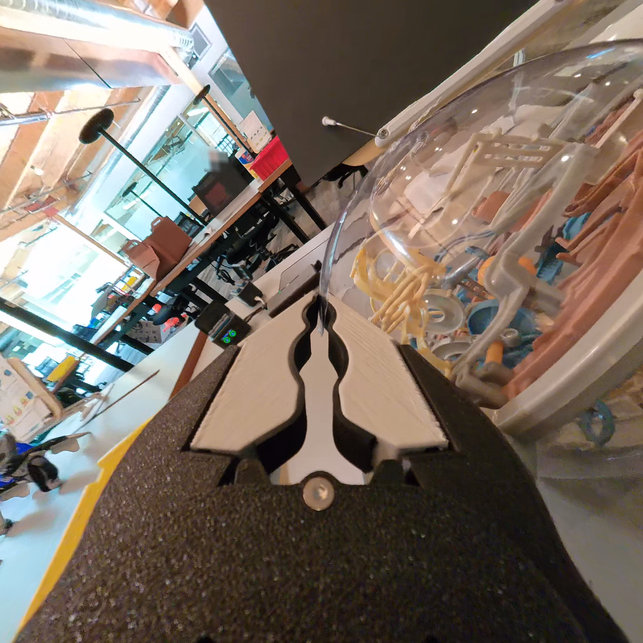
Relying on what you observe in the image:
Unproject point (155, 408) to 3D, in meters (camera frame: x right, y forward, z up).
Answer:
(-0.383, 0.622, -0.201)

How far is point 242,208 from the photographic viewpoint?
167.3 cm

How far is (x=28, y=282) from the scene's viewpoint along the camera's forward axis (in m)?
4.908

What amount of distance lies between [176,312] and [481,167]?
3192mm

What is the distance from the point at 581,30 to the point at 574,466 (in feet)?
2.685

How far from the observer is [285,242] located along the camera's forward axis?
3.257 meters

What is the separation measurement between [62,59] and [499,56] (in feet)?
15.289

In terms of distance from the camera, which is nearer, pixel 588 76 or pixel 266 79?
pixel 588 76

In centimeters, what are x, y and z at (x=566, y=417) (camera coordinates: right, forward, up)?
(7.2, 7.9, -2.8)

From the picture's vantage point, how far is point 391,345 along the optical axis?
9.6cm

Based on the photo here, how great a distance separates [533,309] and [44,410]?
125.2 cm

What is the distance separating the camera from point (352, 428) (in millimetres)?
69

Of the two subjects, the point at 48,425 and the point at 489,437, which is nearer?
the point at 489,437

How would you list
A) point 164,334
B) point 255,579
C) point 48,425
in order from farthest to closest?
point 164,334, point 48,425, point 255,579

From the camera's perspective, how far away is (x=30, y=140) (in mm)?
4383

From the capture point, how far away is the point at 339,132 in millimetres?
385

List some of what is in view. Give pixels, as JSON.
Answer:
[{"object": "clear globe", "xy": [487, 195]}]

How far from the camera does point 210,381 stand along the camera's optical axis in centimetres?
8.1
